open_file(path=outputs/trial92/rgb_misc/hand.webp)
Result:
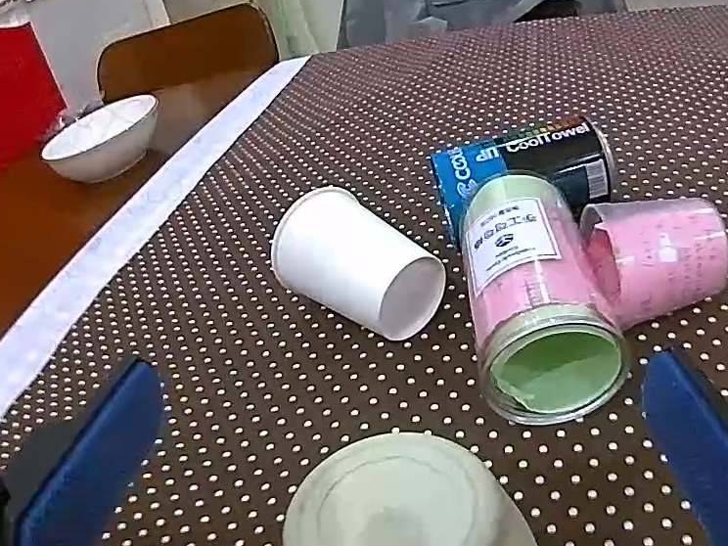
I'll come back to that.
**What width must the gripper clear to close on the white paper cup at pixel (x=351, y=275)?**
The white paper cup at pixel (x=351, y=275) measures 5.9 centimeters across.

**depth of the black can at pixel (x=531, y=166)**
Judging by eye, the black can at pixel (x=531, y=166) is 36.4 centimeters from the camera.

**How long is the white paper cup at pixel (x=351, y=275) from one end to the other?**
In real life, the white paper cup at pixel (x=351, y=275) is about 10.5 centimeters long.

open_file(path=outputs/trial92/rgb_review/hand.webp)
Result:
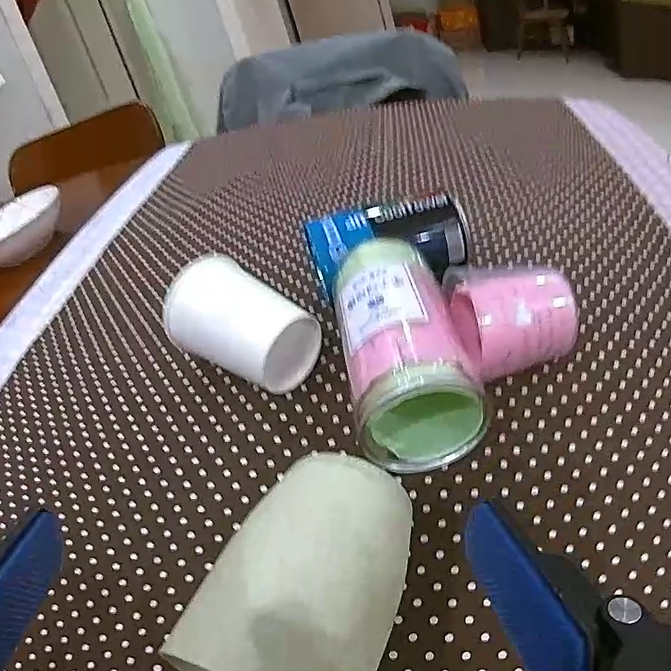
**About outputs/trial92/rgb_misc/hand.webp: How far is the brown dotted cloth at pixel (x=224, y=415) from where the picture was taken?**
From where the picture was taken, the brown dotted cloth at pixel (x=224, y=415) is about 31.7 centimeters away.

